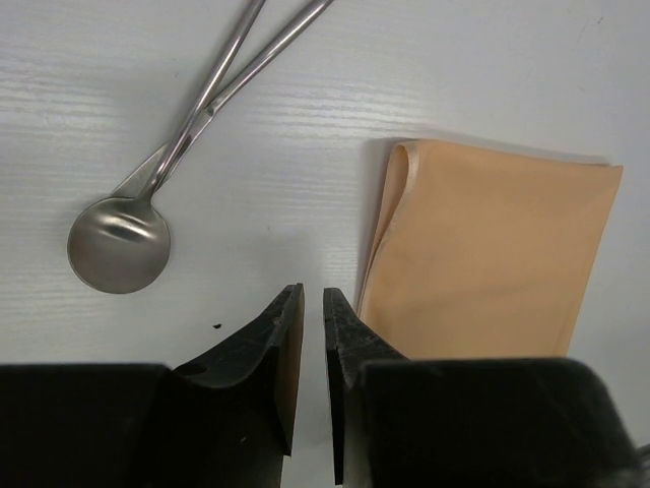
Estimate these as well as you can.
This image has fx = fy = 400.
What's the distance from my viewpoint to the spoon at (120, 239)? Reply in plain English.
Looks like 20.4 centimetres.
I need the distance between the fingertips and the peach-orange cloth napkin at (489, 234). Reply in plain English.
22.6 centimetres.
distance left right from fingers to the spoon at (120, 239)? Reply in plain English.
Around 10.1 centimetres left.
